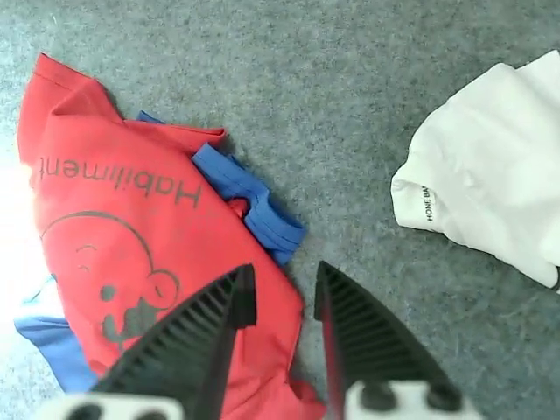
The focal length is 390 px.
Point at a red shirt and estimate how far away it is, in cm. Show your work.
Position in the image: (136, 232)
Edge pixels: (58, 291), (238, 210)
Size in pixels = sqrt((238 - 58)**2 + (291 - 210)**2) = 197 px
Physical size ~ 13.5 cm
Distance = focal length * physical size / size in pixels = 390 * 13.5 / 197 = 26.7 cm
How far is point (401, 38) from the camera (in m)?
0.300
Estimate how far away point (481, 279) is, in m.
0.274
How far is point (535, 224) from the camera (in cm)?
24.6
